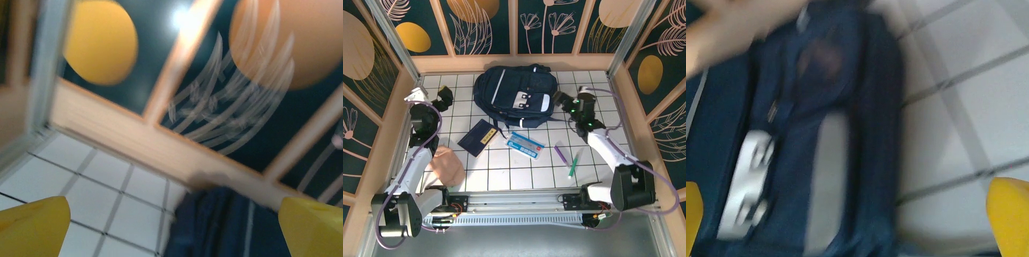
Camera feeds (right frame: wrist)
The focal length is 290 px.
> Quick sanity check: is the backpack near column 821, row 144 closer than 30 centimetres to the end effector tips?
Yes
